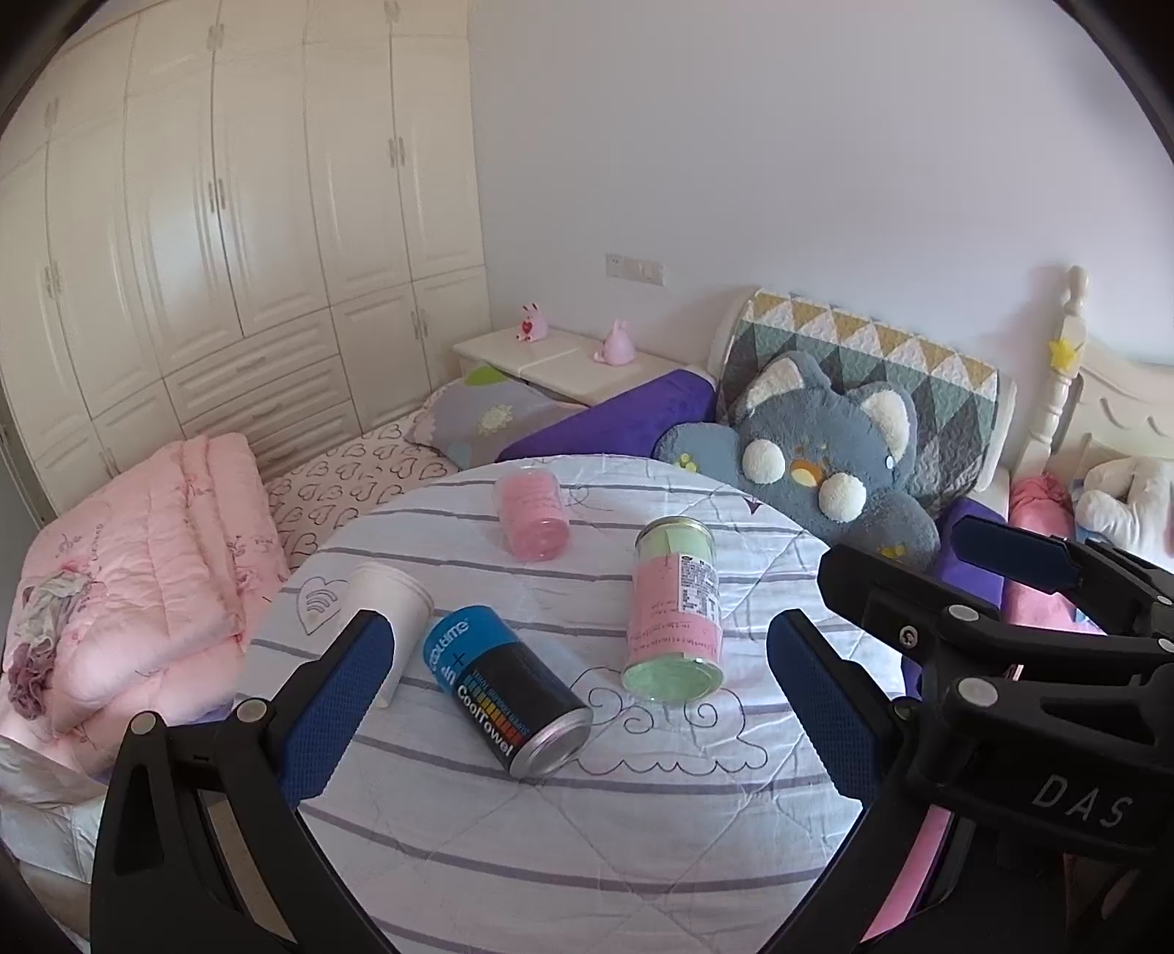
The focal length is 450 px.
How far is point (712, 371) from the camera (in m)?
1.09
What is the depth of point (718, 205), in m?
1.08
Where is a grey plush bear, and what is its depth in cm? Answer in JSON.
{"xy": [829, 459], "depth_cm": 77.3}
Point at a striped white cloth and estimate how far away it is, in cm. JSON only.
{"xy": [690, 823], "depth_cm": 21.2}
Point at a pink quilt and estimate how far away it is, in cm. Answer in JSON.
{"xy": [193, 564], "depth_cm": 65.2}
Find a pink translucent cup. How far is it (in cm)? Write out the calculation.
Pixel: (527, 498)
Edges: (520, 468), (544, 560)
Size in pixels = √((544 − 520)² + (560 − 468)²) = 95 px
True size ≈ 9.0 cm
Distance from the camera = focal length × true size ÷ size in pixels = 450 × 9.0 ÷ 95 = 42.6 cm
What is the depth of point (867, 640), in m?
0.30
